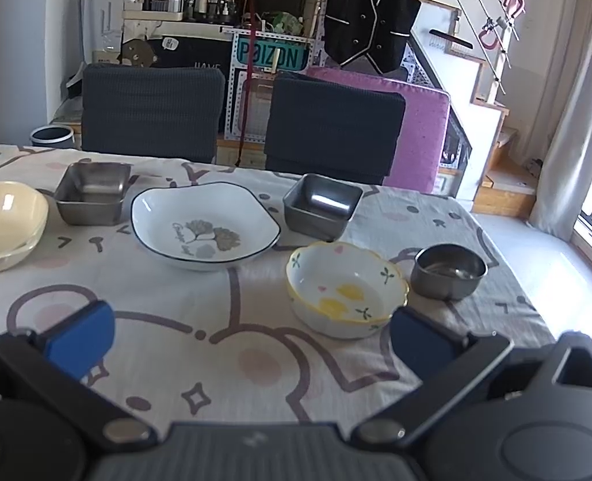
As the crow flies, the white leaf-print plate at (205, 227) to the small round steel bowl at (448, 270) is 35.3 cm.
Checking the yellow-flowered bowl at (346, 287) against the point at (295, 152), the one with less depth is the yellow-flowered bowl at (346, 287).
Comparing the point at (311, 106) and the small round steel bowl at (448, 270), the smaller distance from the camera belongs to the small round steel bowl at (448, 270).
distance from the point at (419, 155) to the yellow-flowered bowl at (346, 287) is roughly 168.2 cm
